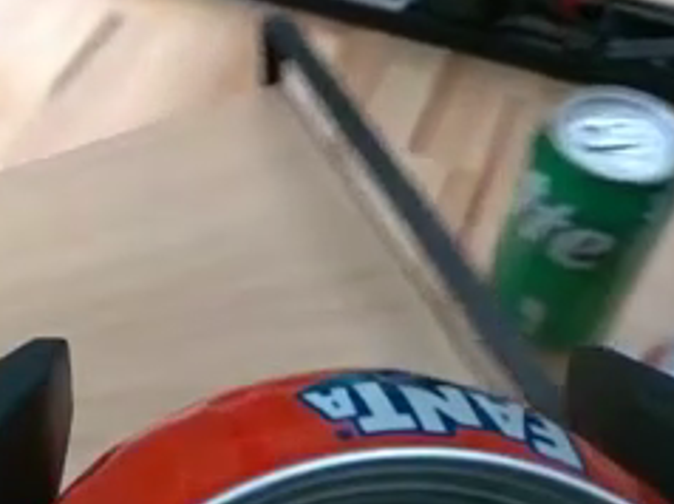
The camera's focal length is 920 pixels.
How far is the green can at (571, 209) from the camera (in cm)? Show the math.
Real span ≈ 5.7 cm
Edge pixels: (522, 184), (649, 248)
Apparent span = √((649 - 522)² + (248 - 184)²) = 142 px
Distance = focal length × real span / apparent span = 920 × 5.7 / 142 = 36.9 cm
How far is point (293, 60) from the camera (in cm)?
32.1
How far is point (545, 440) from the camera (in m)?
0.064
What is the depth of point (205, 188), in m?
0.326
